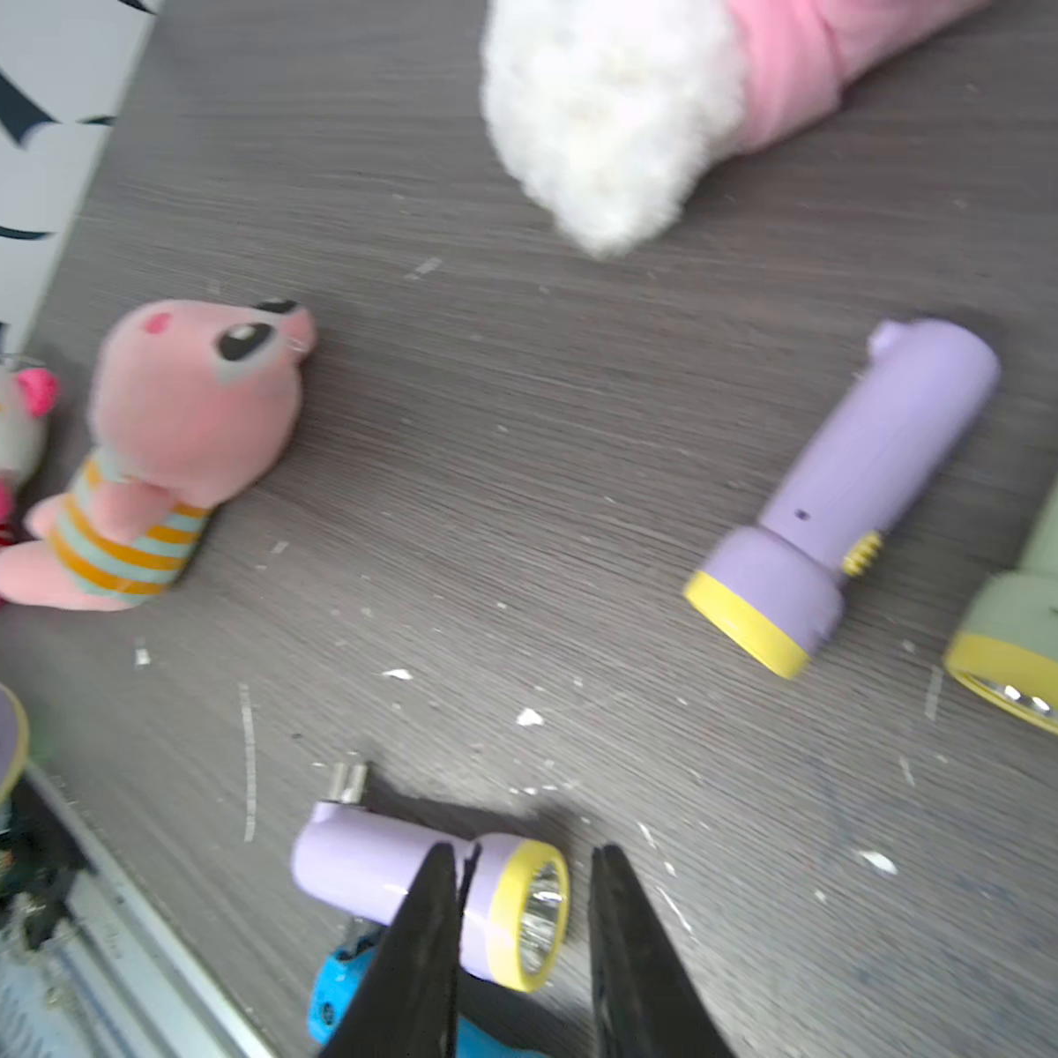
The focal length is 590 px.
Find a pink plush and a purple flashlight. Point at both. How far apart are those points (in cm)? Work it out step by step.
Pink plush: pixel (195, 383), depth ≈ 29.4 cm
Purple flashlight: pixel (765, 585), depth ≈ 19.3 cm
Gap across the image ≈ 25.8 cm
Depth gap = 29.4 - 19.3 = 10.1 cm
Straight-line distance = √(gap across the image² + depth gap²) = √(25.8² + 10.1²) = 27.7 cm
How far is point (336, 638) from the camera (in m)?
0.32
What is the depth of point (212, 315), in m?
0.31
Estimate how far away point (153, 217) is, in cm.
49.4
